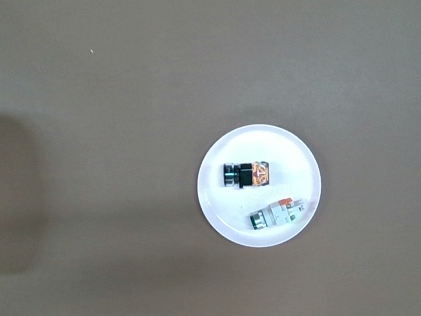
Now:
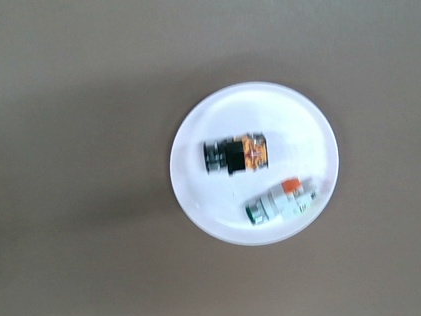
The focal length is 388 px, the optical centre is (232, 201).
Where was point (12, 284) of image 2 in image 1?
[60, 265]
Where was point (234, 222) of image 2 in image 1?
[240, 228]
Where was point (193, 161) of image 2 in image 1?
[215, 178]
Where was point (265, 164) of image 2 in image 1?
[267, 183]
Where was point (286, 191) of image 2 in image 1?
[281, 204]
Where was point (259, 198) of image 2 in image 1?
[260, 210]
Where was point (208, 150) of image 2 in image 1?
[227, 168]
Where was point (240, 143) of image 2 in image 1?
[250, 164]
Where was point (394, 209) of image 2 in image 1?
[365, 231]
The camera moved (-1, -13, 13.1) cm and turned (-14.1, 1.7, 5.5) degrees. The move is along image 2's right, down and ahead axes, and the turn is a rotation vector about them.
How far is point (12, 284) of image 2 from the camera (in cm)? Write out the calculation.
Match in image 1: (60, 265)
Lens distortion: small
With the camera's turn undone = (60, 265) rotated by (14.1, -1.7, -5.5) degrees = (51, 186)
Shift in y = 186 - 284 = -98 px
Pixels from centre = 186 - 201 = -15 px
Depth = (focal length × move down - pixels from centre × move ahead) / shift = (388 × (-13) - (-15) × 13.1) / (-98) = (-5044 - (-196.5)) / (-98) = -4847.5 / (-98) = 49.5 cm
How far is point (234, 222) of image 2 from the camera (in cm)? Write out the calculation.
Match in image 1: (240, 228)
Lens distortion: small
With the camera's turn undone = (240, 228) rotated by (14.1, -1.7, -5.5) degrees = (226, 132)
Shift in y = 132 - 222 = -90 px
Pixels from centre = 132 - 201 = -69 px
Depth = (focal length × move down - pixels from centre × move ahead) / shift = (388 × (-13) - (-69) × 13.1) / (-90) = (-5044 - (-903.9)) / (-90) = -4140.1 / (-90) = 46.0 cm
